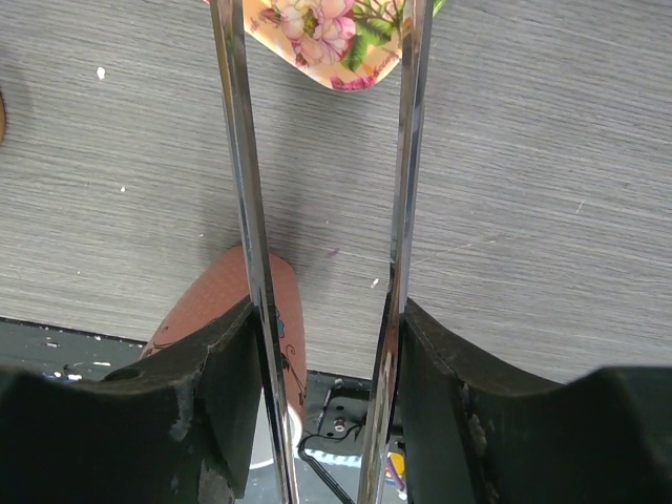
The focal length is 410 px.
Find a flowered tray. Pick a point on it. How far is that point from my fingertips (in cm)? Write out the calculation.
Where the fingertips would meet: pixel (329, 301), depth ≈ 14.9 cm
Flowered tray: pixel (341, 42), depth ≈ 18.0 cm
Ahead = object depth - fingertip depth = 18.0 - 14.9 = 3.1 cm
Right of the fingertips ≈ 0.5 cm
Down from the fingertips ≈ -11.0 cm
Straight-line distance = √(ahead² + right² + down²) = √(3.1² + 0.5² + (-11.0)²) = 11.4 cm
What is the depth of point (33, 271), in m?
0.27
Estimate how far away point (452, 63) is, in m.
0.19
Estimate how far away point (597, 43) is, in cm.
18.0
